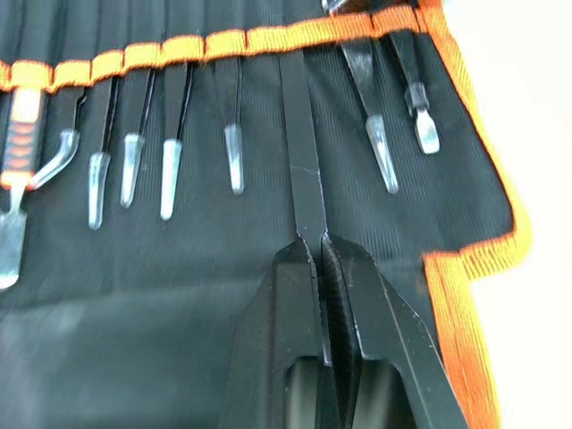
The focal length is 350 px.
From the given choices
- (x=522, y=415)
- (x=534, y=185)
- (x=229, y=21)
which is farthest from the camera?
(x=229, y=21)

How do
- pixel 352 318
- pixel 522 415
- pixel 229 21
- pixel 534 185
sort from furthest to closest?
pixel 229 21
pixel 534 185
pixel 522 415
pixel 352 318

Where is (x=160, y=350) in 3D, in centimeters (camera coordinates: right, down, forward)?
(-3.5, 3.9, 9.8)

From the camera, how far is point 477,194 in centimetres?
10.6

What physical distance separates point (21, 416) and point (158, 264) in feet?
0.176

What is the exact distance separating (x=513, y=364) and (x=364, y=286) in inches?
2.30

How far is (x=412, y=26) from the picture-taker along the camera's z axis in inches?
5.01

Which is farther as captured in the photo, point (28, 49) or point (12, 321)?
point (28, 49)

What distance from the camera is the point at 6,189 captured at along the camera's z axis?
120 millimetres

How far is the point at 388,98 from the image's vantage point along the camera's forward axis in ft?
0.395

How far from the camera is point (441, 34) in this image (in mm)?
127

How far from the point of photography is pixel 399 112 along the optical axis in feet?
0.389

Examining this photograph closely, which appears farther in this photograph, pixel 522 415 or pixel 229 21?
pixel 229 21

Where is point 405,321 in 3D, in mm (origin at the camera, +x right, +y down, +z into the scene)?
(22, 20, 64)

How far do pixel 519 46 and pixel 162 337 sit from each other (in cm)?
15.8

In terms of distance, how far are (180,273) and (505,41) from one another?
0.142 metres

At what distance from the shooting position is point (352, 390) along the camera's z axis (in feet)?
0.196

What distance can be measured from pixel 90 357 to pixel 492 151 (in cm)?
13.6

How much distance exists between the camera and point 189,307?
0.100 m

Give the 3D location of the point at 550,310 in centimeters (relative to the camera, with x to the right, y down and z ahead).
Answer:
(7.4, 2.8, 9.8)

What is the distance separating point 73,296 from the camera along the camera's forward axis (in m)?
0.105

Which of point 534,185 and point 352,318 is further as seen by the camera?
point 534,185

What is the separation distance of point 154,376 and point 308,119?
0.090 metres
